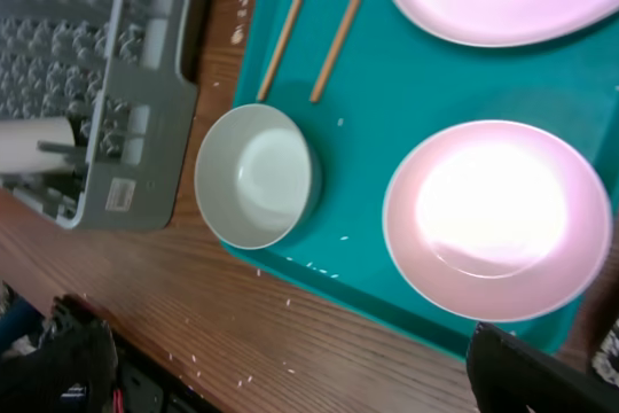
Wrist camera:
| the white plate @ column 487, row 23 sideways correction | right 134 mm |
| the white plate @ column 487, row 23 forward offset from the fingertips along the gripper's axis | 210 mm |
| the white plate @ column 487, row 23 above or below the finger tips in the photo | above |
